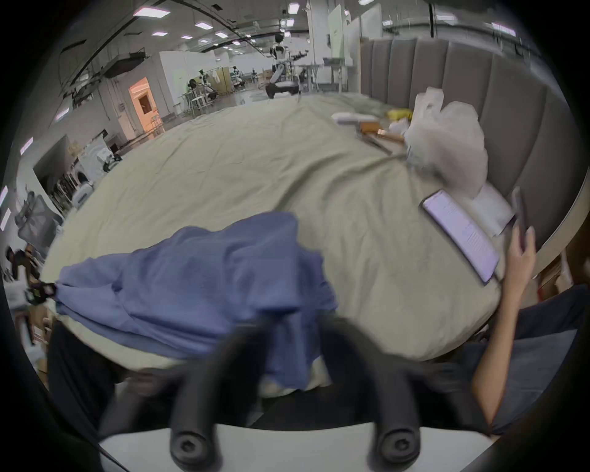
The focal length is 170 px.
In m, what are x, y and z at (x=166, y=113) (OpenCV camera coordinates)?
(-4.839, -4.595, 4.262)

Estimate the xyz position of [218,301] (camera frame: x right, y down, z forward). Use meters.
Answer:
(-0.069, 0.058, 0.140)

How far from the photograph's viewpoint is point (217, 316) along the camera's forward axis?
0.132 meters

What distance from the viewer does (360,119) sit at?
41.8 cm

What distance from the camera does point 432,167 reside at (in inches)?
10.02

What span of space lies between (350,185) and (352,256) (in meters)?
0.124

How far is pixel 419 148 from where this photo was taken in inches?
9.79

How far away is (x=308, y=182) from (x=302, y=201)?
1.80 inches

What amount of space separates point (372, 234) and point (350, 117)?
1.356ft

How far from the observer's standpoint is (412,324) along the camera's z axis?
13.5 centimetres

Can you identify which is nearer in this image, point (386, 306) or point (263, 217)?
point (386, 306)

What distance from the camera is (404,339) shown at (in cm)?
12.8

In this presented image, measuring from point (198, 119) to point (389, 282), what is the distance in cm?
112.8

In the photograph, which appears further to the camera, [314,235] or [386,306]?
[314,235]

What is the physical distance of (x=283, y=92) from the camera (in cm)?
268.2

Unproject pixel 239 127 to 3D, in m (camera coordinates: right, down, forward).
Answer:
(-0.184, -0.359, 0.485)

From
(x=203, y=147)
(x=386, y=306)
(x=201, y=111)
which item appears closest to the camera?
(x=386, y=306)

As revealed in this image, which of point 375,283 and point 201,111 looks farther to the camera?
point 201,111

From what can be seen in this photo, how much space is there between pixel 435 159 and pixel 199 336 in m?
0.430

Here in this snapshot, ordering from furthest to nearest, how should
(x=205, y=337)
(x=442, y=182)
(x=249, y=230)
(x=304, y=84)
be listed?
(x=304, y=84) → (x=442, y=182) → (x=249, y=230) → (x=205, y=337)

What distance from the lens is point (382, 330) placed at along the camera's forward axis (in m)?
0.137

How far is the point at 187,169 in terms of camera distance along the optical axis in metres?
0.349

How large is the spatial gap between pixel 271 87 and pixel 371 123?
3838 mm
